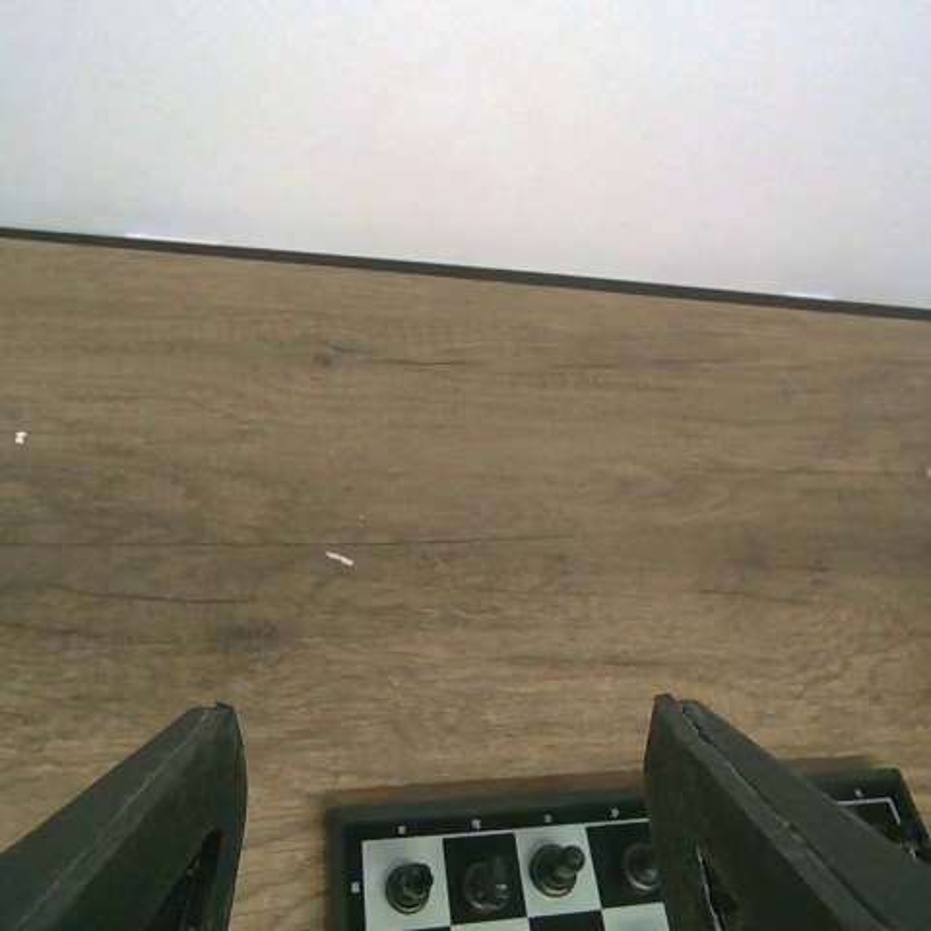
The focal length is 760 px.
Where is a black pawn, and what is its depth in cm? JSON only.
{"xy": [557, 864], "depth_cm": 30.8}
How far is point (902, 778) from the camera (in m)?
0.388
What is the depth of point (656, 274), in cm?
62.7
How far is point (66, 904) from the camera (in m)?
0.054
